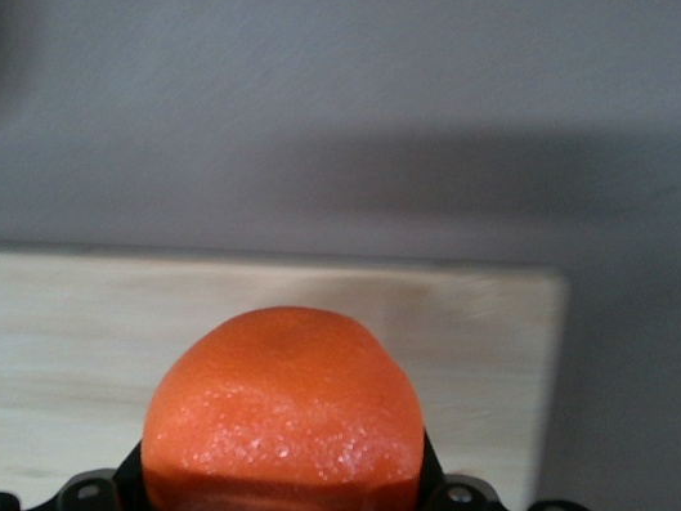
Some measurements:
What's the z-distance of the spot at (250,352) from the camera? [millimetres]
Around 110 millimetres.
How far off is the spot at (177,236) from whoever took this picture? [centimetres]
19.9 centimetres from the camera.
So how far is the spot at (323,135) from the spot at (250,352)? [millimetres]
I get 101 millimetres.
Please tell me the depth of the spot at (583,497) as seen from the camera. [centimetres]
It's roughly 21.9 centimetres from the lens.
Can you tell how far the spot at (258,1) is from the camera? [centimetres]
17.5 centimetres, roughly.
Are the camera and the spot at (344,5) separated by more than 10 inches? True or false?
false
